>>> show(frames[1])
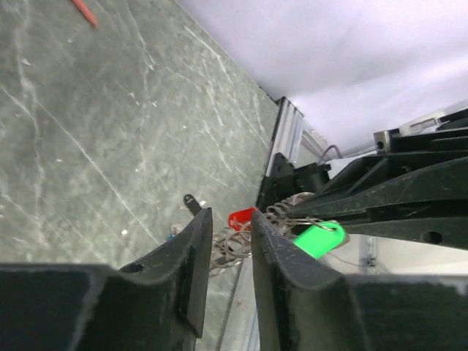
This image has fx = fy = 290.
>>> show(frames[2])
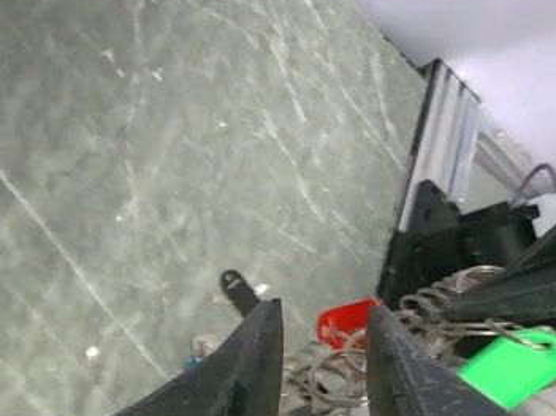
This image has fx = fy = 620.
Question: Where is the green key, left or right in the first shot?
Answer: Right.

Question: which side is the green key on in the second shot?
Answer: Right.

